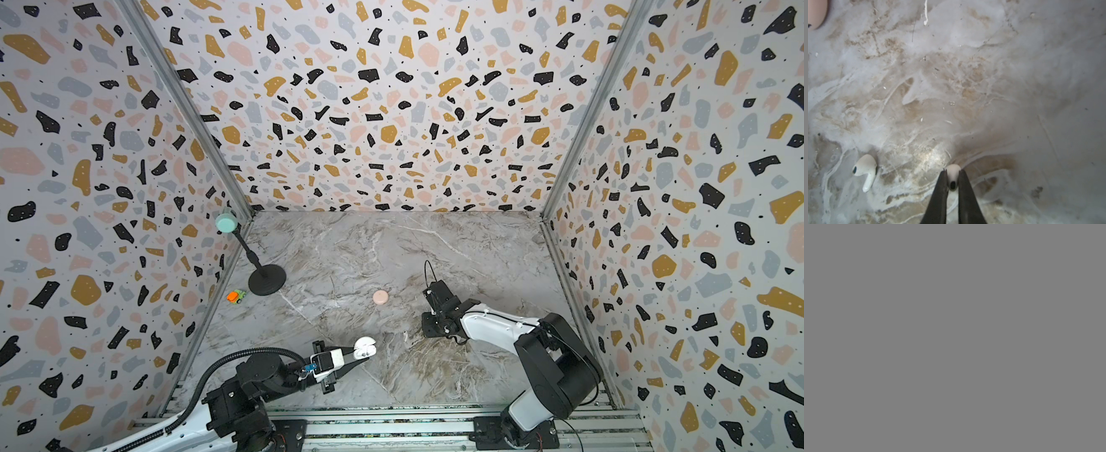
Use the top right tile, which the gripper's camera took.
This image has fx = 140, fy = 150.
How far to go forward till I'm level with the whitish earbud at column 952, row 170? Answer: Roughly 7 mm.
